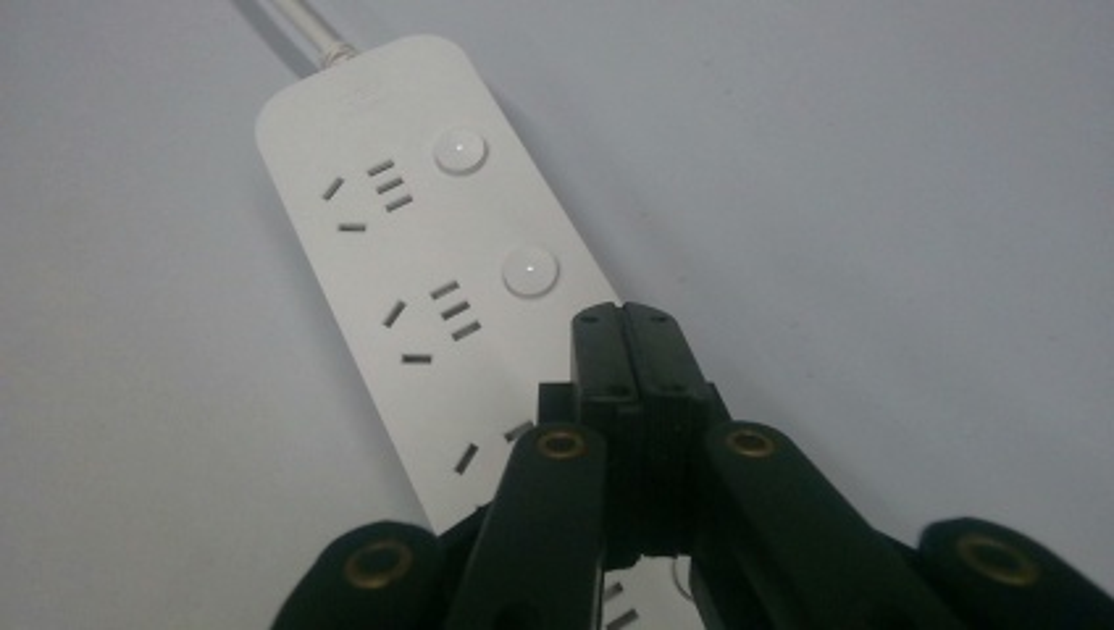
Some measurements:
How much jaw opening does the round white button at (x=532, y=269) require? A gripper closing on the round white button at (x=532, y=269) needs an opening of about 14 mm.
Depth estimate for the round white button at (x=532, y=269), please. The camera is separated from the round white button at (x=532, y=269) by 150 mm.
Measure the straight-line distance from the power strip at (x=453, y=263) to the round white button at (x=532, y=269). The distance separating the power strip at (x=453, y=263) and the round white button at (x=532, y=269) is roughly 21 mm.
